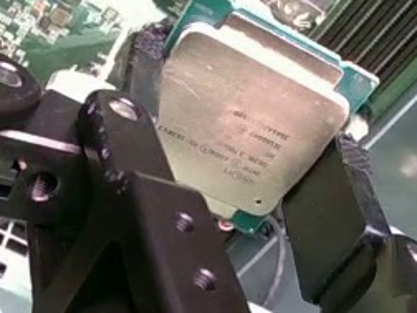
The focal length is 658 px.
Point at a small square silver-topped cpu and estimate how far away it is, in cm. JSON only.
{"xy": [250, 110], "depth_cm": 14.8}
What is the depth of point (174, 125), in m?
0.15
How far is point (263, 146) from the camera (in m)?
0.15
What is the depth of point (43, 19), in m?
0.27
